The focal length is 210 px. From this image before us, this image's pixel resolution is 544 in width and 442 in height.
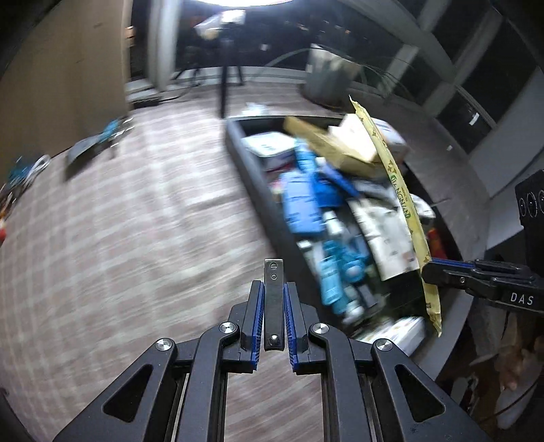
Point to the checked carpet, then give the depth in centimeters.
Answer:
(119,238), 19.0 centimeters

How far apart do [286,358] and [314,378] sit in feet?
0.13

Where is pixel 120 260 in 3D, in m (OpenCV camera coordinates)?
(-0.161, 0.033, 0.181)

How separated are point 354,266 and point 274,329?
0.12 meters

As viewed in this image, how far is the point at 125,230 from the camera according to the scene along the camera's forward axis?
0.644 feet

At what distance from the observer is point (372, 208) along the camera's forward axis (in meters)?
0.21

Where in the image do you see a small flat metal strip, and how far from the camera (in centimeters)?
(274, 306), 10.2 centimeters

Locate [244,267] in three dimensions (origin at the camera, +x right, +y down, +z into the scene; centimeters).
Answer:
(-2.8, 3.9, 21.5)

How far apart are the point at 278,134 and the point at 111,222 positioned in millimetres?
253

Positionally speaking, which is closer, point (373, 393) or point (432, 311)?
point (373, 393)

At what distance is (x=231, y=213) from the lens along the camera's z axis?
24.1cm

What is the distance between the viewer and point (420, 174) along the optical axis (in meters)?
0.44

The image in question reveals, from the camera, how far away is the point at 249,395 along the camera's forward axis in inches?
6.10

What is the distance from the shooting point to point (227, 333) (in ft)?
0.23

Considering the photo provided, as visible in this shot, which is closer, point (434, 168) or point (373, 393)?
point (373, 393)

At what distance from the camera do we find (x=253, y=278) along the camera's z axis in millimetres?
212

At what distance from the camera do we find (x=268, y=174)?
0.831 feet

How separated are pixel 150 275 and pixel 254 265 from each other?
0.11 m

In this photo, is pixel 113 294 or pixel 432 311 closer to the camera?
pixel 432 311

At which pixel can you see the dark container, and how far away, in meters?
(252, 190), 0.239 meters
